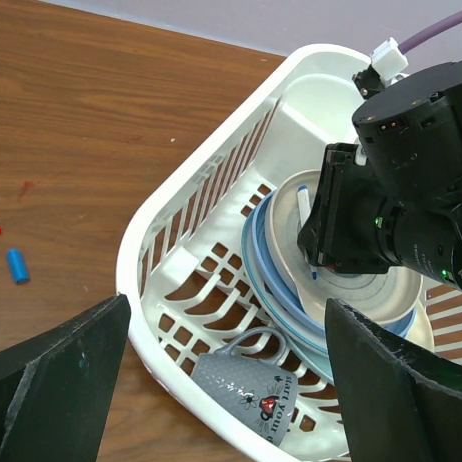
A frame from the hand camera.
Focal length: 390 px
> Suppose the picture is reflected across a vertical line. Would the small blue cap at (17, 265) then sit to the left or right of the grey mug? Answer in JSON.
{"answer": "right"}
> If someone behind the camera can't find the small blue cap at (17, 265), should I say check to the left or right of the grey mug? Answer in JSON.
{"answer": "left"}
